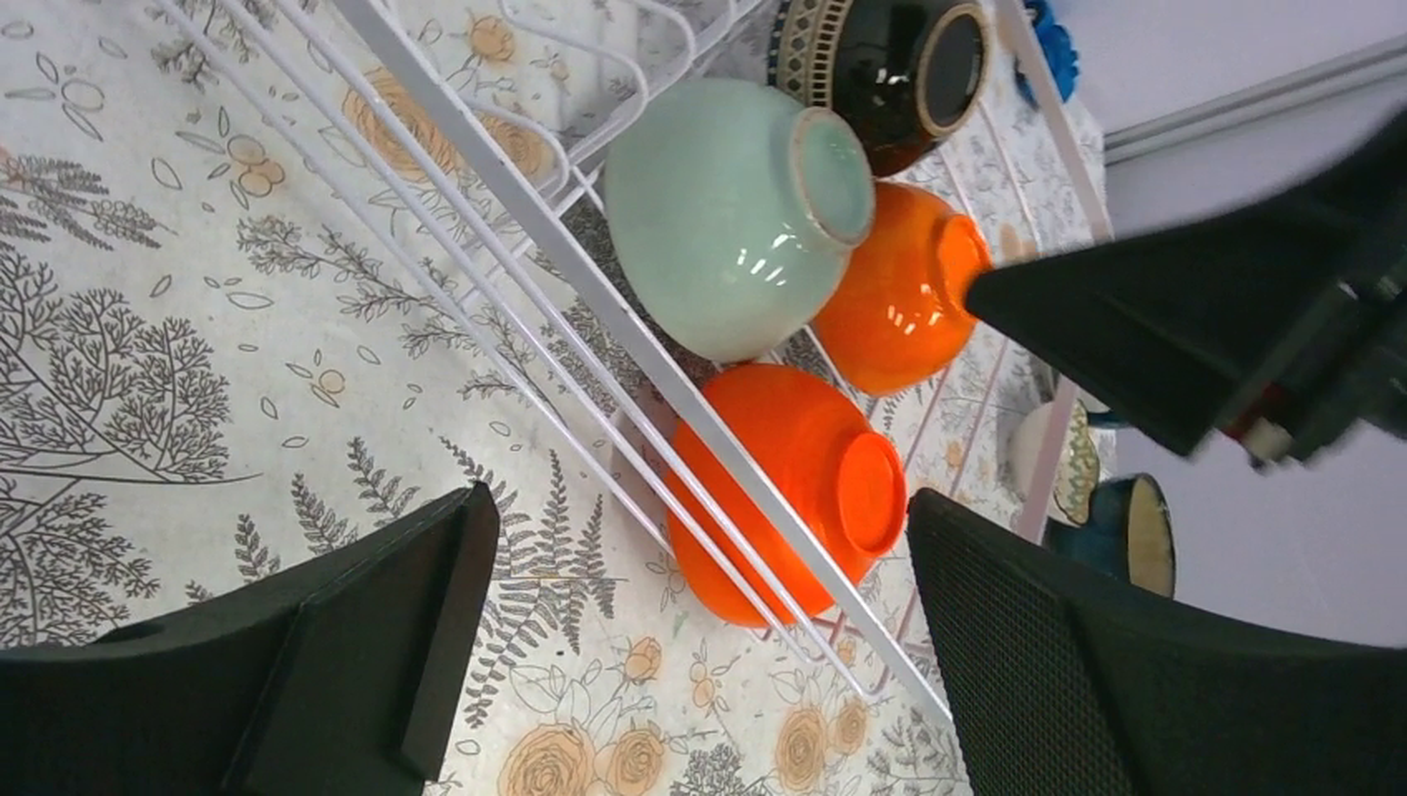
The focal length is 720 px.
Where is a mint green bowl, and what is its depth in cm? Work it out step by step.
Pixel: (740, 186)
Edge pixels: (641, 118), (828, 297)
Size in pixels = √((828 − 641)² + (297 − 118)²) = 259 px
True size ≈ 9.6 cm
Depth = focal length × true size / size in pixels = 720 × 9.6 / 259 = 26.7 cm
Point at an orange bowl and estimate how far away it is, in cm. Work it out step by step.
Pixel: (896, 324)
Edge pixels: (863, 391), (949, 206)
Size in pixels = √((949 − 863)² + (391 − 206)²) = 204 px
True size ≈ 9.7 cm
Depth = focal length × true size / size in pixels = 720 × 9.7 / 204 = 34.2 cm
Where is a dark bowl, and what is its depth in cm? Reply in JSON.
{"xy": [876, 58], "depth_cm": 27.4}
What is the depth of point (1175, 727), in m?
0.06
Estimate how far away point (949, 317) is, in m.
0.33
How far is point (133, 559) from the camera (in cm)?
18.4
